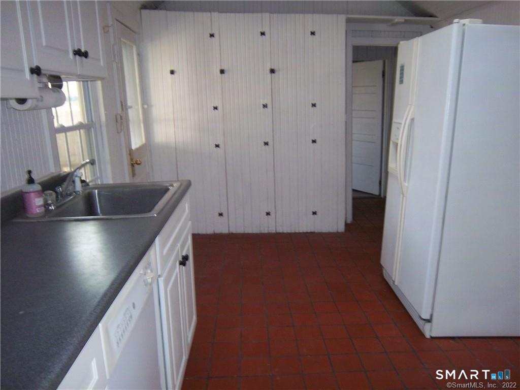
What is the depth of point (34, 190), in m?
1.711
